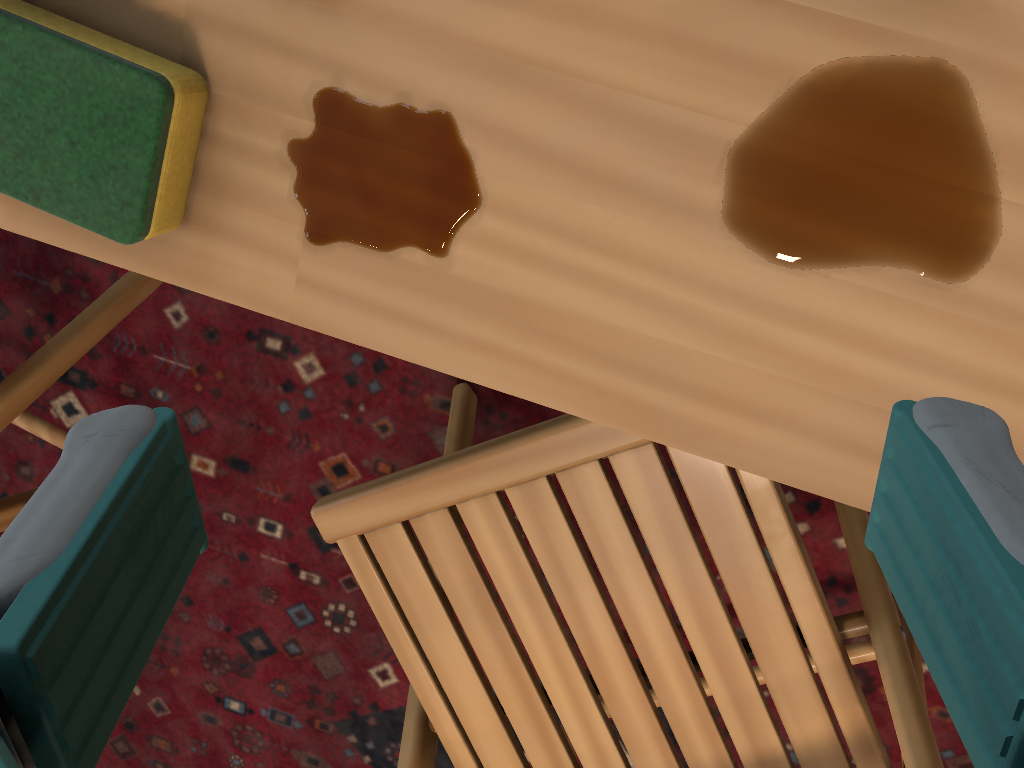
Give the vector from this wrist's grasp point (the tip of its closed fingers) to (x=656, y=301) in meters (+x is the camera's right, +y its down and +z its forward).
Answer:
(0.050, -0.043, 0.214)

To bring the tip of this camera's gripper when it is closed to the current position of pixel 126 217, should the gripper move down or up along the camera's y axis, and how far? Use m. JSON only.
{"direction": "up", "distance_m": 0.074}

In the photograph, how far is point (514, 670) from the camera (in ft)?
2.552

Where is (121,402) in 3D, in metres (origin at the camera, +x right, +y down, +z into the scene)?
(-0.549, 0.026, 1.345)

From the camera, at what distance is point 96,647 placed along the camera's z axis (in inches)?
4.32

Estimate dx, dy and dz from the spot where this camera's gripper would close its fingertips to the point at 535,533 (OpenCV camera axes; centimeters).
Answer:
(1.5, 10.2, 59.5)

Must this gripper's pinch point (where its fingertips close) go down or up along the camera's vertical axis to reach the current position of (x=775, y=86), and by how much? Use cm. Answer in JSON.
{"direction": "up", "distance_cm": 11.1}

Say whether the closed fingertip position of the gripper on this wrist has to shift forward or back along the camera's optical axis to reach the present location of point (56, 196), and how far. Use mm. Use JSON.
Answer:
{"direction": "forward", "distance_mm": 220}

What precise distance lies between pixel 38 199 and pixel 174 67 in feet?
0.235

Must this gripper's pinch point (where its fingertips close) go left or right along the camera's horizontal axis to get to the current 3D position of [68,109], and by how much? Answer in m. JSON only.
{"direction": "left", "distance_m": 0.162}

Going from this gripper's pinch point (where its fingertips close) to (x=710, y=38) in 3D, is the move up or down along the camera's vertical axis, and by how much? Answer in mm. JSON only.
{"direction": "up", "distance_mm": 127}

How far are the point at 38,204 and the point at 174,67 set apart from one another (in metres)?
0.073

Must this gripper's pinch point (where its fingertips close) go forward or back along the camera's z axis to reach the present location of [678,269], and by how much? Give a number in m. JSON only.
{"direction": "forward", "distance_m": 0.209}

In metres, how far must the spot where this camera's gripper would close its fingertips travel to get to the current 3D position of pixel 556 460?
0.570

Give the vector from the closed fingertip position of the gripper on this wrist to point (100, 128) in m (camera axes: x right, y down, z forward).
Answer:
(-0.150, -0.104, 0.207)

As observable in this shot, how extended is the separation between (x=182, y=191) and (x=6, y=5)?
88 millimetres

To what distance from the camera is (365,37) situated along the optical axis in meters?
0.342

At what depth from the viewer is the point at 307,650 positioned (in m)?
1.421

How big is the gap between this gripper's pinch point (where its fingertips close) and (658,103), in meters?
0.224

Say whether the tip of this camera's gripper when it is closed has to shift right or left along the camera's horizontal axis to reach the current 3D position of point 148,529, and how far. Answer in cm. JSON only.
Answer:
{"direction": "left", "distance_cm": 4.9}
